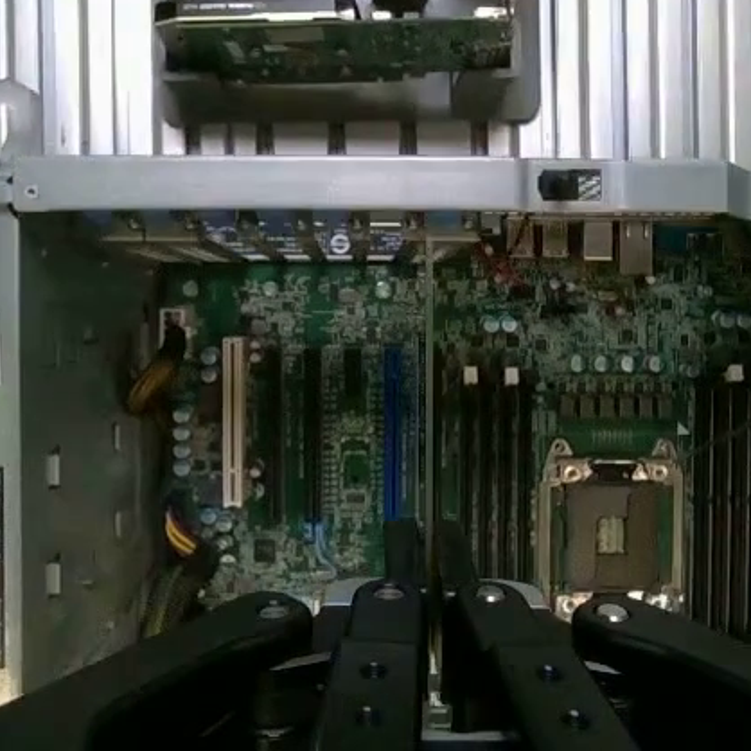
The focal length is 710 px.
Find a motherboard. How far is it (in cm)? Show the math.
Location: (507, 392)
Edge pixels: (172, 414), (694, 421)
Size in the image = sqrt((694 - 172)**2 + (421 - 414)**2) = 522 px
Real size ~ 27.3 cm
Distance from the camera = focal length * real size / size in the image = 710 * 27.3 / 522 = 37.1 cm
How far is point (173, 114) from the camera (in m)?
0.385
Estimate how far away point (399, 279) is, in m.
0.371
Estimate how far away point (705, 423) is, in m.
0.372
